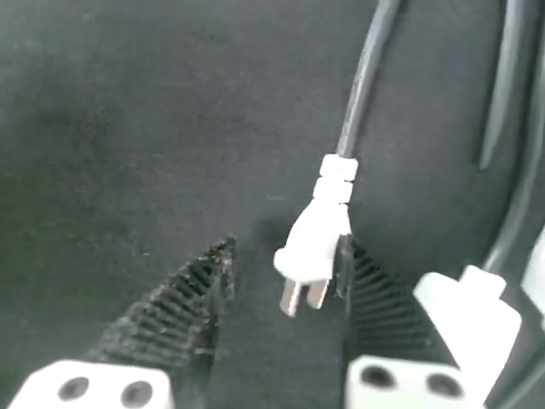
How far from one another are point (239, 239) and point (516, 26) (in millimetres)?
101

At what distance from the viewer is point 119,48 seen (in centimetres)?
11.2

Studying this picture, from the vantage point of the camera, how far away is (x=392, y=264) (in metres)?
0.132

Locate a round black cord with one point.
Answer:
(363, 86)

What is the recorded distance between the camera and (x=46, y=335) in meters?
0.148

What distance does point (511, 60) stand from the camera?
107mm

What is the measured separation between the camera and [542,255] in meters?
0.123

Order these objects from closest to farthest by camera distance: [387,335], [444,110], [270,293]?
1. [387,335]
2. [444,110]
3. [270,293]

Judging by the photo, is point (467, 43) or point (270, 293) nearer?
point (467, 43)

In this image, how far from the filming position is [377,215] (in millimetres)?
126

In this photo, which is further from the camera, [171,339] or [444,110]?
[444,110]

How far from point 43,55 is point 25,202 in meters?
0.048

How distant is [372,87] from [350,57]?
1.1cm

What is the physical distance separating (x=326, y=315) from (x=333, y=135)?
0.215ft

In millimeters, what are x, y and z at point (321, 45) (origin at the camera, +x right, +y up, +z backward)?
(15, 43, -109)

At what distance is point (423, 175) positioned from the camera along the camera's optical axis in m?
0.120

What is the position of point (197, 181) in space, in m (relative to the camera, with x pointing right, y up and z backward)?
(-0.023, 0.006, -0.124)

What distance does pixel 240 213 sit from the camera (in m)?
0.128
